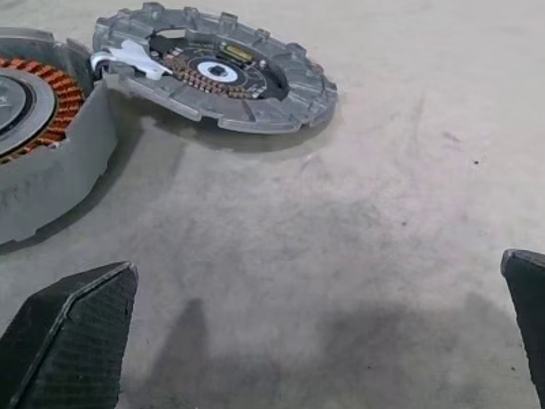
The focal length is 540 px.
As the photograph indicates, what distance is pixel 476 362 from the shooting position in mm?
128

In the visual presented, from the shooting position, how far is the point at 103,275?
88mm

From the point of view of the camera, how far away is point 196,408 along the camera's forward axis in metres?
0.118

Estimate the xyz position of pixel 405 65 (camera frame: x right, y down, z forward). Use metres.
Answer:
(0.058, -0.059, 0.237)

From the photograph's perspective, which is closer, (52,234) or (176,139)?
(52,234)

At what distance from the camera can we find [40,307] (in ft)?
0.241

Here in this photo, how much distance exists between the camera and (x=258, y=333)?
0.133 meters

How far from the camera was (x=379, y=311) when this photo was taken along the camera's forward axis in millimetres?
139

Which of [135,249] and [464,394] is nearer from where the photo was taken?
[464,394]

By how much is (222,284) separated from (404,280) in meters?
0.050

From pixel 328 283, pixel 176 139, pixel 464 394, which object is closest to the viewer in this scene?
pixel 464 394

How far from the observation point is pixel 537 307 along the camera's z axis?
0.089 meters

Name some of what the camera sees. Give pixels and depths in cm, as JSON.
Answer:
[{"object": "lid", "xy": [218, 72], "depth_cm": 20.1}]

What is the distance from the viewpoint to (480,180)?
0.589ft

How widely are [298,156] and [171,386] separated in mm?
93

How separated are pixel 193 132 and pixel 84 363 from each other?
0.421 ft

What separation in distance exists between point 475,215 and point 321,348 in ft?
0.230

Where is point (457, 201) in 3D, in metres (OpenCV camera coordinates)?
(0.059, -0.001, 0.172)
